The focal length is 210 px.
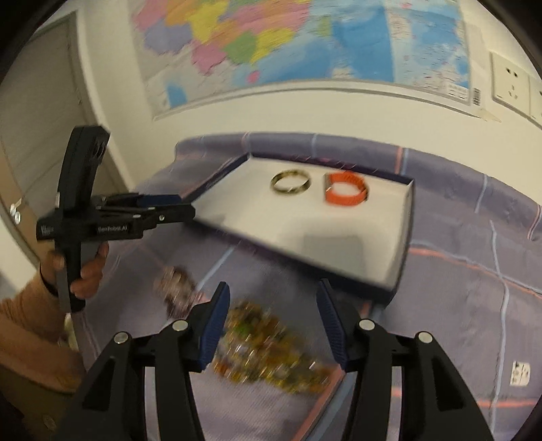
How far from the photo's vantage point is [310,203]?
0.912 feet

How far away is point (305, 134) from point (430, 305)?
0.358 meters

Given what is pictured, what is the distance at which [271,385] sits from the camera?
130mm

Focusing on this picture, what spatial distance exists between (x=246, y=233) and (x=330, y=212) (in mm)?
110

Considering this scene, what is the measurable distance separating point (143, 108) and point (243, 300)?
860mm

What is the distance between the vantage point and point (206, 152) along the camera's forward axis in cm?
53.7

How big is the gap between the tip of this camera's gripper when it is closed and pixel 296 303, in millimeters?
63

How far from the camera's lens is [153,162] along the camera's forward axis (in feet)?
2.733

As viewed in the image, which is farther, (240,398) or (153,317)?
(153,317)

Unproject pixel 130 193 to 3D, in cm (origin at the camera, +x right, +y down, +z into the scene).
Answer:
(-18.0, -5.3, 21.7)

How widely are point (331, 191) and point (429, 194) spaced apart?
0.167 meters

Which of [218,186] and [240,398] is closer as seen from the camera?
[240,398]

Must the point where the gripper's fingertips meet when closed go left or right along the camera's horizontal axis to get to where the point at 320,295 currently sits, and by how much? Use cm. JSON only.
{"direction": "right", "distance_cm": 2.5}

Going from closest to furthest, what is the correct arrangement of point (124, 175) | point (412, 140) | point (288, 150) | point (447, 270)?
point (447, 270), point (412, 140), point (288, 150), point (124, 175)

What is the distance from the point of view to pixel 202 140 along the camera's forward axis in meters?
0.527

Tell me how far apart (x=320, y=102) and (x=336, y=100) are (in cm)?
3.1

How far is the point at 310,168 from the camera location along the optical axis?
322 mm

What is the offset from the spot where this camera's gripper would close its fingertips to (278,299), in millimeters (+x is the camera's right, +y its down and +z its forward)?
(5, 24, 59)

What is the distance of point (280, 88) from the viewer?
1.097 ft

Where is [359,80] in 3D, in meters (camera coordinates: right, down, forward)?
(0.145, -0.255, 0.249)

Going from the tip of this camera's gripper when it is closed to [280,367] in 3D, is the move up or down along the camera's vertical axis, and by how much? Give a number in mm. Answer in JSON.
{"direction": "down", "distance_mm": 64}

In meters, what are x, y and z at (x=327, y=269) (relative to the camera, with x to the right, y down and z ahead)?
(0.046, 0.028, 0.168)

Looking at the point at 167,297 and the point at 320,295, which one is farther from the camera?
the point at 167,297

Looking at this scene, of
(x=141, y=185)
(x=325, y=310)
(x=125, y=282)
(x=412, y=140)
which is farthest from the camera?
(x=141, y=185)

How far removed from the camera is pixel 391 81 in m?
0.220

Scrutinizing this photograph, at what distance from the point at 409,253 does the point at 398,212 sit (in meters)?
0.069

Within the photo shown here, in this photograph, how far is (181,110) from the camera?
0.514 meters
